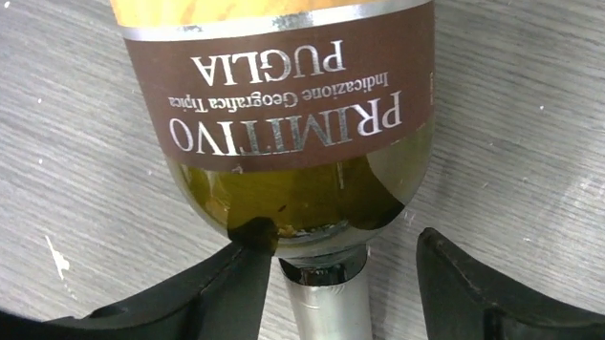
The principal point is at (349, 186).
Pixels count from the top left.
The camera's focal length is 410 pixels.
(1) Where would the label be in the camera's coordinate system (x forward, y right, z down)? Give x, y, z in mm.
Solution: 82, -11, -18
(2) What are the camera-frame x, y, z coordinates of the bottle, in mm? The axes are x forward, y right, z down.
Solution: 78, -13, -27
